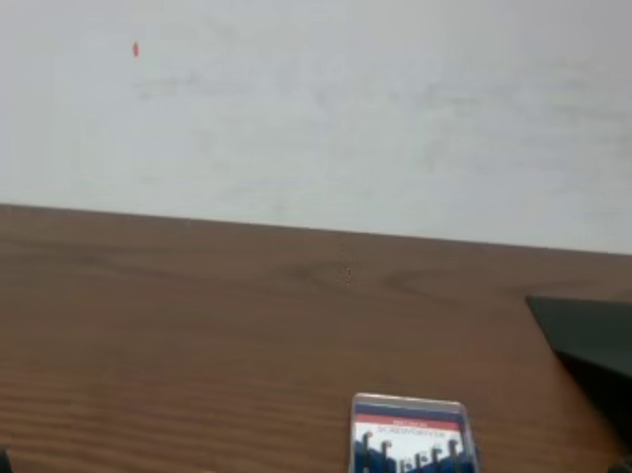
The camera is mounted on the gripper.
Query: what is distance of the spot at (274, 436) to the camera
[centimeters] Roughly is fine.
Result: 35 centimeters
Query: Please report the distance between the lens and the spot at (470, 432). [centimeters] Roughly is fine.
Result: 37 centimeters
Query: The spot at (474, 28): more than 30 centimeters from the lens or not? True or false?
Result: True
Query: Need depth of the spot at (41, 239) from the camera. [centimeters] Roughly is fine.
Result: 58 centimeters
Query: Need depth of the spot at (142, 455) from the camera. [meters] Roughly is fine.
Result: 0.33 meters
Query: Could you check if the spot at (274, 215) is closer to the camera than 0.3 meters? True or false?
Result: False
